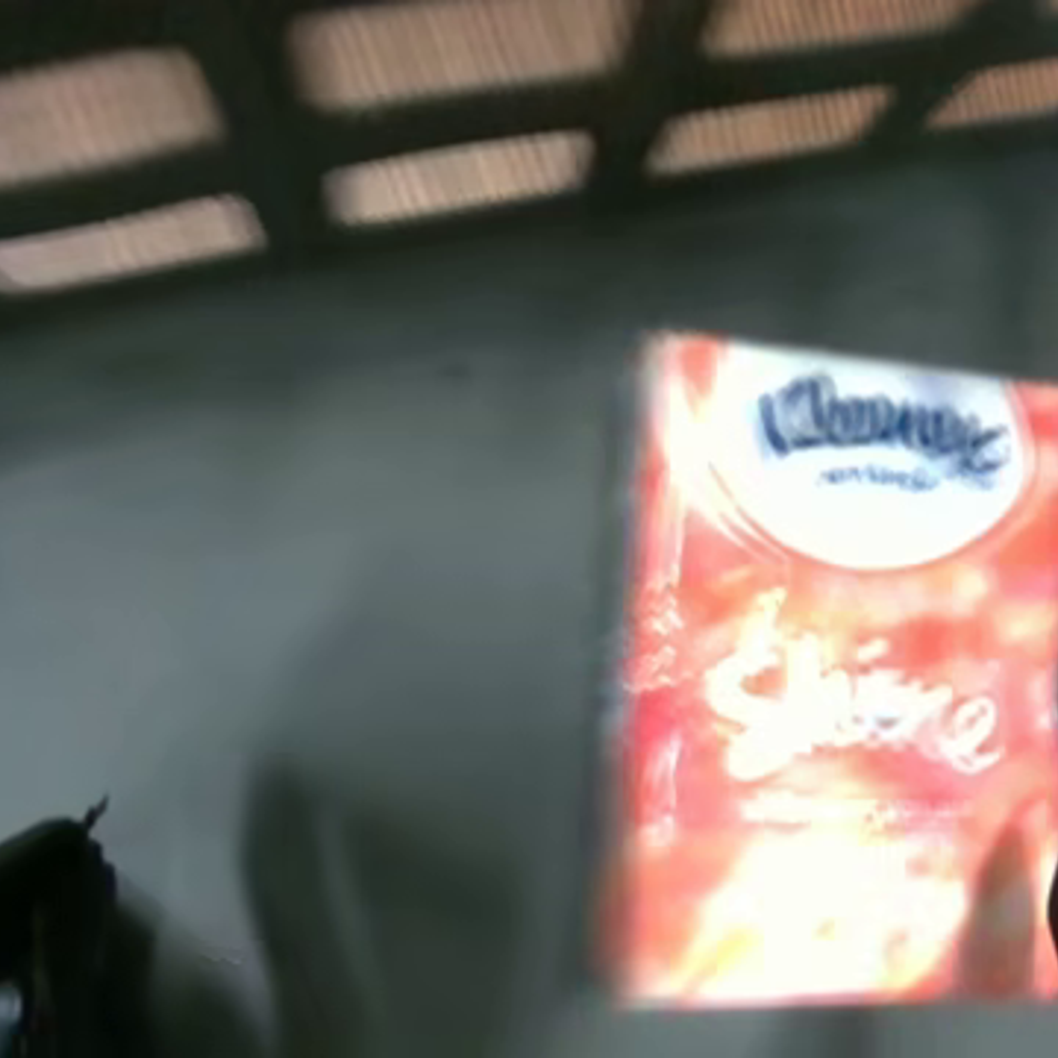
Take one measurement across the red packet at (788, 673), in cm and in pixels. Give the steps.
Physical size ≈ 5.0 cm
Endpoints: (627, 668), (1056, 683)
Size in pixels = √((1056 - 627)² + (683 - 668)²) = 429 px
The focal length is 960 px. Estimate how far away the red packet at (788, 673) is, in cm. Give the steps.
Depth = focal length × physical size / size in pixels = 960 × 5.0 / 429 = 11.2 cm
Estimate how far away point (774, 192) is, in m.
0.13
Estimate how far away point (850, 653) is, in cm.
10.5
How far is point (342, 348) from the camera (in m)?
0.12
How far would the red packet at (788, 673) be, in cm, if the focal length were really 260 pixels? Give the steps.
Depth = focal length × physical size / size in pixels = 260 × 5.0 / 429 = 3.0 cm
